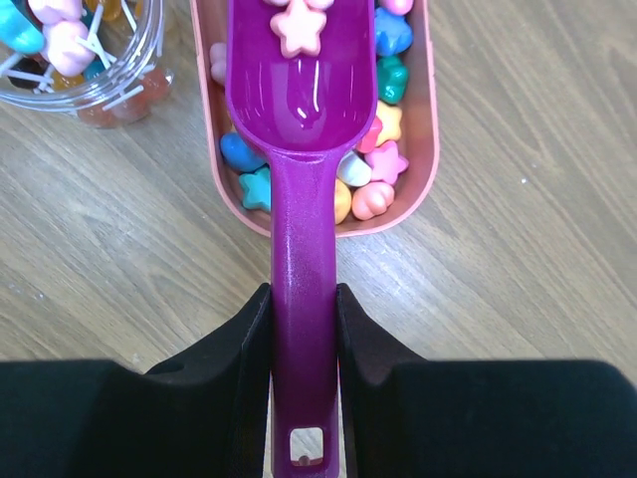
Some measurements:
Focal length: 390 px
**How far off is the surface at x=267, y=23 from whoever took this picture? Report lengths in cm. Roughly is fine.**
15 cm

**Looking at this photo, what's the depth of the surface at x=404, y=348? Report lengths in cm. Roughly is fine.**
9 cm

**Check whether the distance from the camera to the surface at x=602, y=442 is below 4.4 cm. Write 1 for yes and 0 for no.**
1

